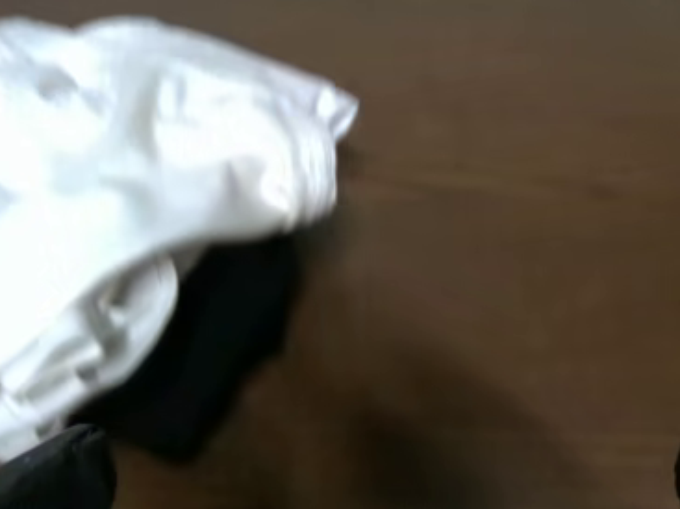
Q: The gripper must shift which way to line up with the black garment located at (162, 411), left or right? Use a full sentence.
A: Measured against the claw, the black garment located at (162, 411) lies left.
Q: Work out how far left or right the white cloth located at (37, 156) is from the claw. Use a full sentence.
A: Measured left/right from the fingertips, the white cloth sits 13.0 cm to the left.
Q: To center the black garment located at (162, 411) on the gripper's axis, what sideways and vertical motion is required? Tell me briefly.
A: Move 8.0 cm to the left and 6.9 cm down.
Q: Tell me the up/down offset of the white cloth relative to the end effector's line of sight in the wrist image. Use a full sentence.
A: In gripper coordinates, the vertical delta from the gripper's pointing axis to the white cloth is 0.5 cm up.
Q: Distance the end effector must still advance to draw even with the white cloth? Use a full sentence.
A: Projected onto the approach axis, the distance from the fingertips to the white cloth comes to 13.7 cm.
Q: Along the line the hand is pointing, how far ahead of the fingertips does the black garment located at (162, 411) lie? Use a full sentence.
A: Depth-wise, along the approach, the black garment located at (162, 411) lies in front of the fingers by 8.8 cm.
